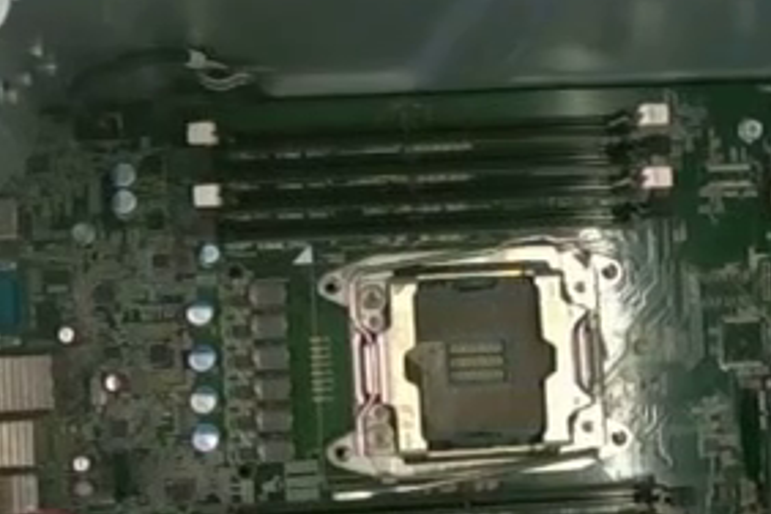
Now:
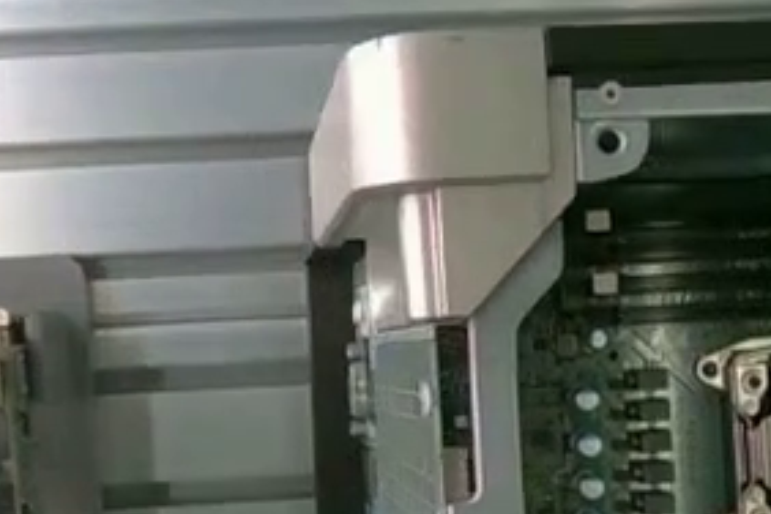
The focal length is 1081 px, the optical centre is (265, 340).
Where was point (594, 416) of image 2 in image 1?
[213, 333]
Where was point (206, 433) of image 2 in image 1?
out of view
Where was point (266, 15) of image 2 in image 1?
out of view
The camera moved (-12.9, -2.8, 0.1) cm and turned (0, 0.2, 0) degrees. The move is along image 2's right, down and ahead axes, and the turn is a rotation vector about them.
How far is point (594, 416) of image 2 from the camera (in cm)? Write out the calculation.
Match in image 1: (213, 333)
Lens distortion: small
With the camera's turn undone = (213, 333) rotated by (0, -0.2, 0) degrees = (209, 333)
Shift in x = 209 − 594 = -385 px
Pixels from centre = 209 − 265 = -56 px
Depth = (focal length × move right − pixels from centre × move ahead) / shift = (1081 × (-12.9) − (-56) × 0.1) / (-385) = (-13944.9 − (-5.6)) / (-385) = -13939.3 / (-385) = 36.2 cm
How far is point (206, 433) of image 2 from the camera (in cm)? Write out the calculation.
Match in image 1: out of view, so can't triangulate
Estimated depth ≈ 37.5 cm
